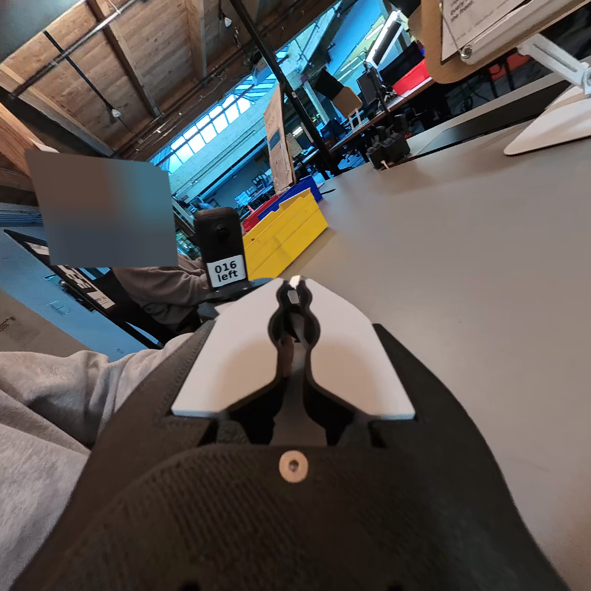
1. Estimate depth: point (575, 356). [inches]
5.5 inches
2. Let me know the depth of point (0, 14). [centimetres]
144.4 centimetres
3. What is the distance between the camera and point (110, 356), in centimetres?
372.2 centimetres
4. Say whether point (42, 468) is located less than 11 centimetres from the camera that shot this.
nope
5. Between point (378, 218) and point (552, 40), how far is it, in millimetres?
3729 millimetres
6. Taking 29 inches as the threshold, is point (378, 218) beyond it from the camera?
nope
